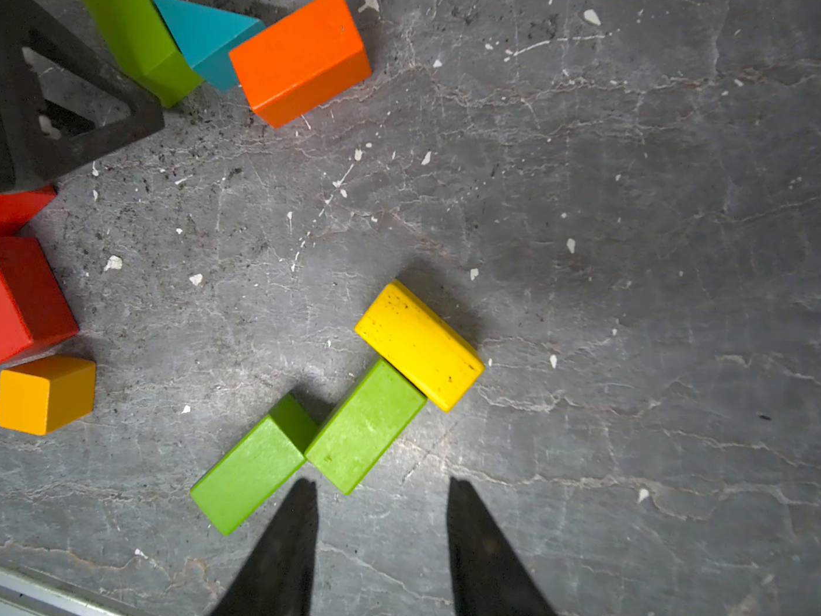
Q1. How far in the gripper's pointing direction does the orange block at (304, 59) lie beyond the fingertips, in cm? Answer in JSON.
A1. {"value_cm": 13.9}

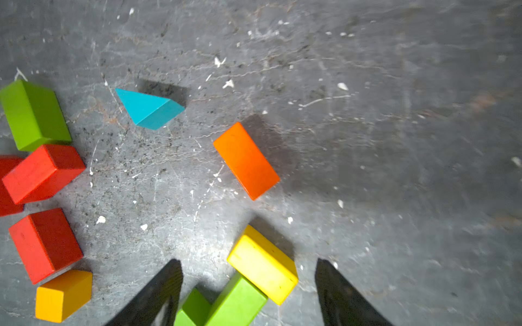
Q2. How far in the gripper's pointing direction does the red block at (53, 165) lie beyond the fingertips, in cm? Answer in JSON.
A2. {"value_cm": 9.2}

